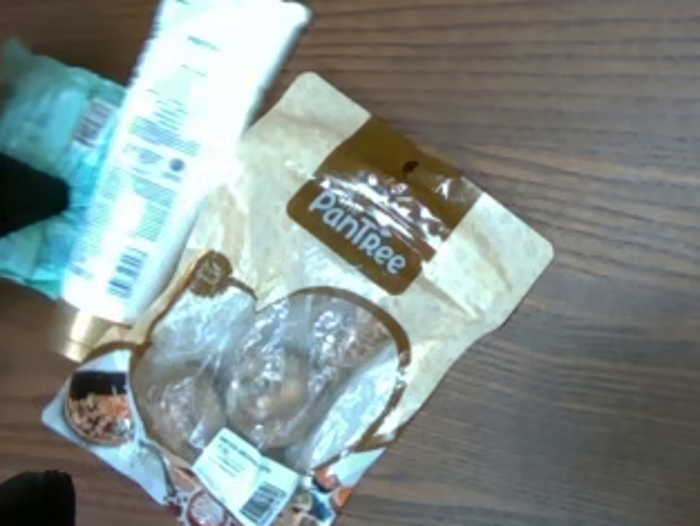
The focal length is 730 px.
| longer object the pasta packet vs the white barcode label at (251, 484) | pasta packet |
